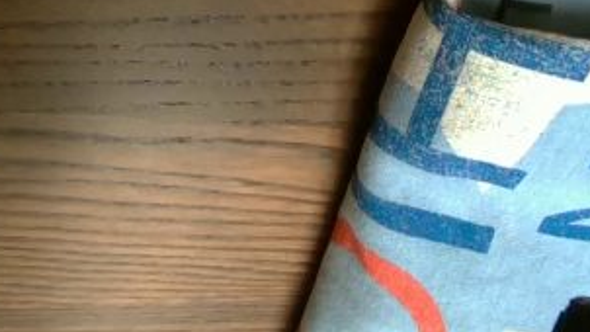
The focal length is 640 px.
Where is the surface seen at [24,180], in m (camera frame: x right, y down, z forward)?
(-0.071, 0.004, 0.164)

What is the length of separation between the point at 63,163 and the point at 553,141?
119 millimetres

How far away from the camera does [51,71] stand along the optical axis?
14.6 cm

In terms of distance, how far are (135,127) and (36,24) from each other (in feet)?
0.12

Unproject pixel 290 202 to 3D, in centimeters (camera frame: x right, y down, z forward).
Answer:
(-0.2, 1.0, 18.9)

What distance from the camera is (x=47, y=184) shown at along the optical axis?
0.547 ft

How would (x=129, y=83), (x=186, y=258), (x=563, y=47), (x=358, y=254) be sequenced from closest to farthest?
(x=563, y=47) < (x=129, y=83) < (x=358, y=254) < (x=186, y=258)

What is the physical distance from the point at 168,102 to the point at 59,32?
0.03 meters

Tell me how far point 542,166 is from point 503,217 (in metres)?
0.02

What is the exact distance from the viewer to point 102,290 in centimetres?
19.7

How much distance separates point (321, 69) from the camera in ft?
0.53

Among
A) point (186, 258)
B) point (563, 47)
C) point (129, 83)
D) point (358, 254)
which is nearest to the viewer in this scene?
point (563, 47)

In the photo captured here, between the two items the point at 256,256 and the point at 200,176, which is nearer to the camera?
the point at 200,176

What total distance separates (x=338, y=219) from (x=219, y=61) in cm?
5.9

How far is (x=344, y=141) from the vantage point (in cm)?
17.9

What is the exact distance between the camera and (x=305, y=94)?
16.5 cm

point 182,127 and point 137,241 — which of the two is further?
point 137,241

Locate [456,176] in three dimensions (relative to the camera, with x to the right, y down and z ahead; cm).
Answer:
(3.8, 0.2, 15.3)

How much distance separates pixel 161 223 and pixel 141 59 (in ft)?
0.18

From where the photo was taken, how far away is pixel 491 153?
14.7 cm

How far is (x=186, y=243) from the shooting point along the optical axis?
7.52 inches

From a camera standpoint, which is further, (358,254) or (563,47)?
(358,254)

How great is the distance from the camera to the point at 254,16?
148 millimetres
